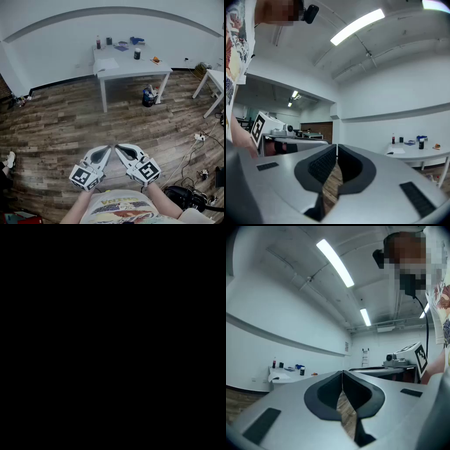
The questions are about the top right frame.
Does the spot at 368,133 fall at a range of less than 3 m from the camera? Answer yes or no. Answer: Yes
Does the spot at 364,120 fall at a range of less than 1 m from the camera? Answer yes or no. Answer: No
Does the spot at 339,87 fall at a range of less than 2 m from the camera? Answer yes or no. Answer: No
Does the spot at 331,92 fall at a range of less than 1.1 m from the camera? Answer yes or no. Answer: No
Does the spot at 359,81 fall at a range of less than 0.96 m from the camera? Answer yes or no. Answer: No
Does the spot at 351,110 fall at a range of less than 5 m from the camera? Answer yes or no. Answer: Yes
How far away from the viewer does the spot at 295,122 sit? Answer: 6.03 m
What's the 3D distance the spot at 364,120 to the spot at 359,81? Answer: 1.40 m
